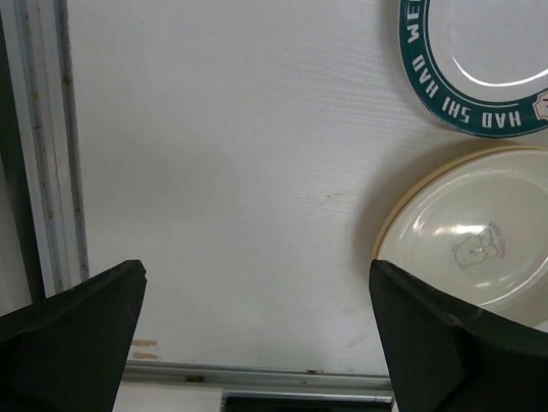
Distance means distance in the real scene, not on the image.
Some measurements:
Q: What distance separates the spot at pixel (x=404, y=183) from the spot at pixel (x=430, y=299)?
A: 244 millimeters.
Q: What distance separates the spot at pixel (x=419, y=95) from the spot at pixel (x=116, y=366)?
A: 252 millimeters.
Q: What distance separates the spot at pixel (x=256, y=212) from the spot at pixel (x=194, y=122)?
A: 88 millimeters.
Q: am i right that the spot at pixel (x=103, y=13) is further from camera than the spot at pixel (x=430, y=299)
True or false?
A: True.
